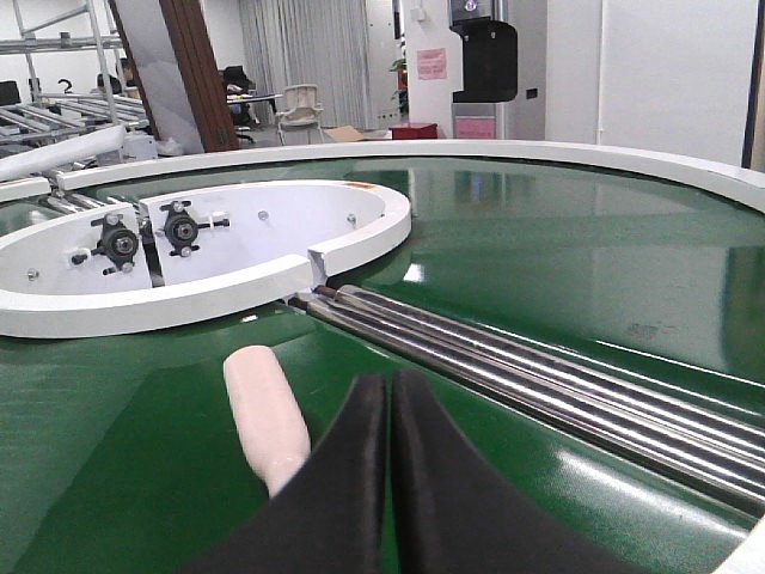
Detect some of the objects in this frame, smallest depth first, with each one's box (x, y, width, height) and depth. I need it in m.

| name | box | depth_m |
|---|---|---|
| metal rod | [308, 299, 457, 215] | 0.358 |
| metal rod | [335, 286, 430, 180] | 0.416 |
| white curved rail | [59, 140, 706, 73] | 0.879 |
| white curved rail | [0, 181, 410, 157] | 1.175 |

